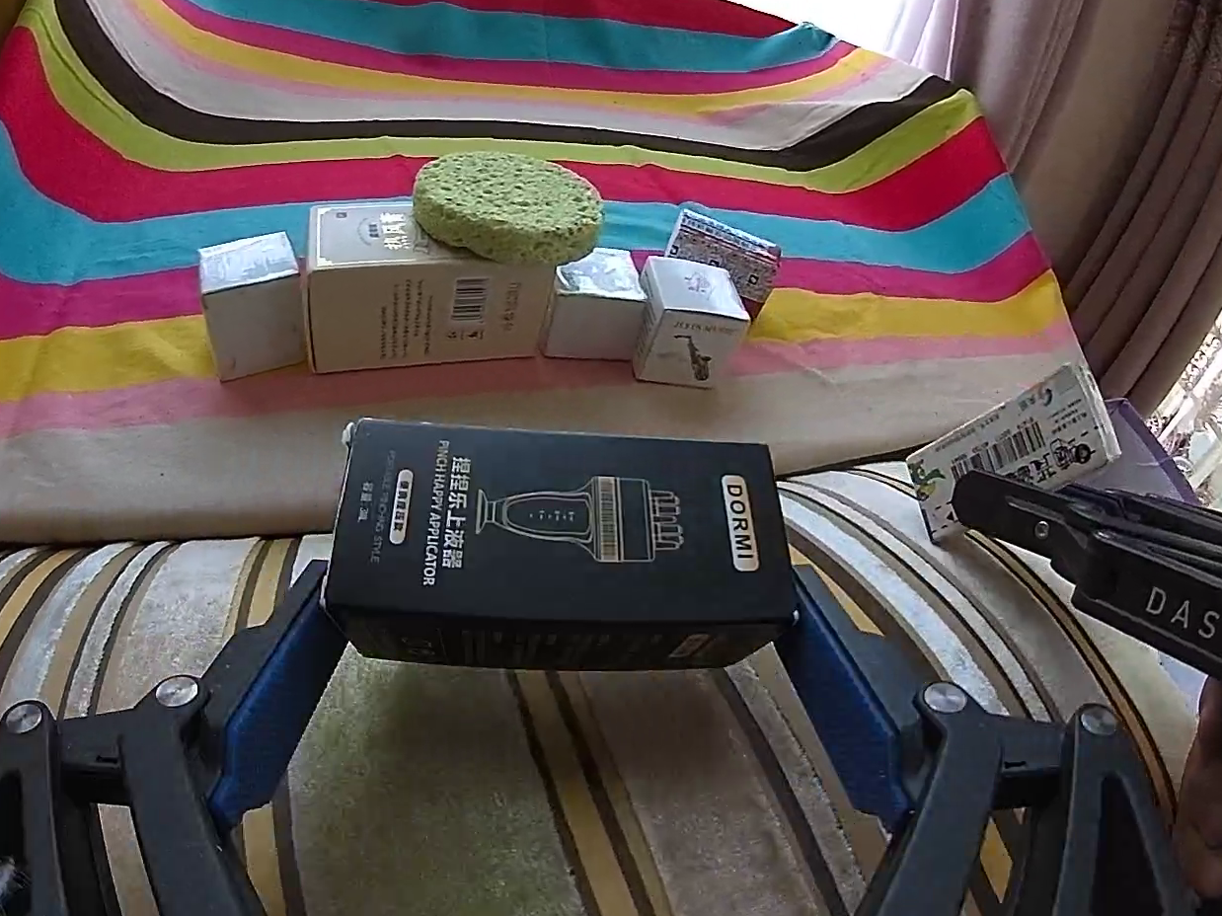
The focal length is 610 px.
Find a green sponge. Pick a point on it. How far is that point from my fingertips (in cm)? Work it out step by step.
Where the fingertips would meet: at (558, 559), depth ≈ 13.1 cm
Green sponge: at (500, 206), depth ≈ 21.9 cm
Forward = object depth − fingertip depth = 21.9 − 13.1 = 8.8 cm
Right of the fingertips ≈ -2.2 cm
Down from the fingertips ≈ -10.7 cm
Total distance = √(forward² + right² + down²) = √(8.8² + (-2.2)² + (-10.7)²) = 14.0 cm
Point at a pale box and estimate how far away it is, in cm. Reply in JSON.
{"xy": [249, 282], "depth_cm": 19.7}
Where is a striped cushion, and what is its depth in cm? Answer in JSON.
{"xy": [462, 834], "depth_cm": 9.3}
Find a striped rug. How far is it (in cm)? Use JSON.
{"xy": [166, 108], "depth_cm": 35.1}
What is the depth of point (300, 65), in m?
0.470
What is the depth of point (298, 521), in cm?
18.8
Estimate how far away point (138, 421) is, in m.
0.194
